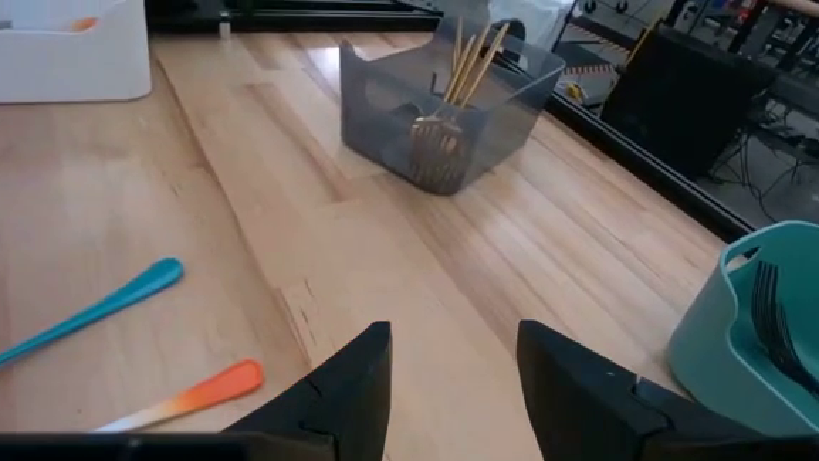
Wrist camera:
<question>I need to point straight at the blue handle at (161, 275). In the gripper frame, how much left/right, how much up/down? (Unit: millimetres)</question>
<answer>158 left and 46 down</answer>
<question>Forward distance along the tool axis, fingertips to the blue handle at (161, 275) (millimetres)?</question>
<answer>145</answer>
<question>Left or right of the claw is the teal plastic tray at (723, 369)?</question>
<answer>right</answer>
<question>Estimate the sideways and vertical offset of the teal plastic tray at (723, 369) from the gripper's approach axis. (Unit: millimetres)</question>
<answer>154 right and 87 down</answer>
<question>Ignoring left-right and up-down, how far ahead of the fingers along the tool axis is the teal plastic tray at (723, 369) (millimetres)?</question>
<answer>113</answer>
